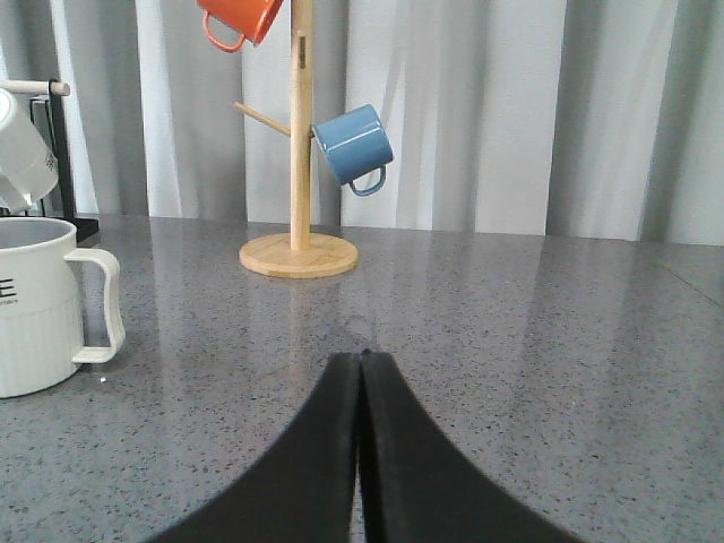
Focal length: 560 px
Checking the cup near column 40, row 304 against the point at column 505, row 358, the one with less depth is the cup near column 40, row 304.
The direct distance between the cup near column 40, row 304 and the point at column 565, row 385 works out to 34.9 cm.
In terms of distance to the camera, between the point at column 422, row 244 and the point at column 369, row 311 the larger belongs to the point at column 422, row 244.
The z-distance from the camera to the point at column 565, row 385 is 39.4 cm.
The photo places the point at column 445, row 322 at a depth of 48.3 cm.
